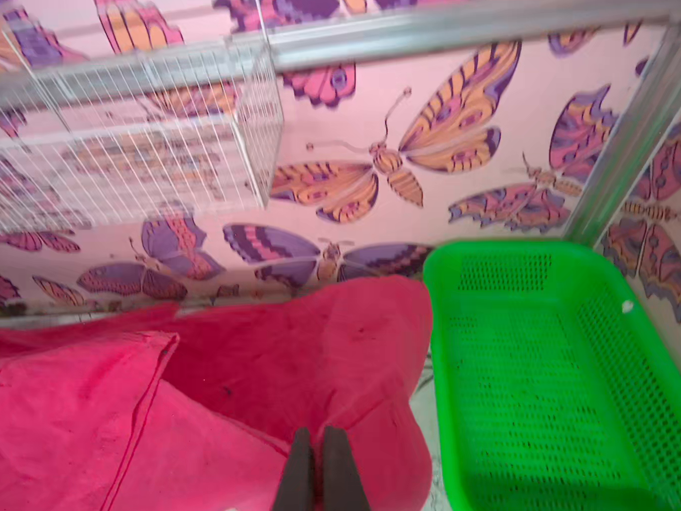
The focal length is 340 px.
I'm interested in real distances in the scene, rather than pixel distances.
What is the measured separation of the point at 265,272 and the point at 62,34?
408mm

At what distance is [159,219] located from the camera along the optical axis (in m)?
0.539

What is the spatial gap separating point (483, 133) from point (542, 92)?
7.3 cm

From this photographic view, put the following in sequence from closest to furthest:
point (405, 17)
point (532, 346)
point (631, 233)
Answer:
point (405, 17), point (631, 233), point (532, 346)

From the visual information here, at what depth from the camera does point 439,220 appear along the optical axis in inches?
21.58

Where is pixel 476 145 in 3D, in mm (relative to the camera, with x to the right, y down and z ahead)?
(179, -137, 461)

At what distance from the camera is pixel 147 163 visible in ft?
1.453

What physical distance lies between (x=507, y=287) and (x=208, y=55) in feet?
1.757

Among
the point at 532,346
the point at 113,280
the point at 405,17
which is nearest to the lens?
the point at 405,17

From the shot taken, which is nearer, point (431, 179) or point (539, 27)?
point (539, 27)

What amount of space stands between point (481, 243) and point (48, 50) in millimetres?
611

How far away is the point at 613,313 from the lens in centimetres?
47.8

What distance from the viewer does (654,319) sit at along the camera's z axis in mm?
445

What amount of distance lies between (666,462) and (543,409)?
0.119 metres

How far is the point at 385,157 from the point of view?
18.45 inches

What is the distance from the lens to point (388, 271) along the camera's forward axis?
2.065 feet

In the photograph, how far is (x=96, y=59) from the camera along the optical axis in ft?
1.207

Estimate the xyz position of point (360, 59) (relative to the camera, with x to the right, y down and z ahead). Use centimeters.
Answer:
(2.1, -20.4, 38.1)

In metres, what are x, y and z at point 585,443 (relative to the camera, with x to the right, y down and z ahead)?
(0.307, 0.221, 0.442)

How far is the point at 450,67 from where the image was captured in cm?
39.2

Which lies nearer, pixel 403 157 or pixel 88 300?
pixel 403 157

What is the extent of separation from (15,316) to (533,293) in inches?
41.15

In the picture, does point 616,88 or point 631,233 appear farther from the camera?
point 631,233
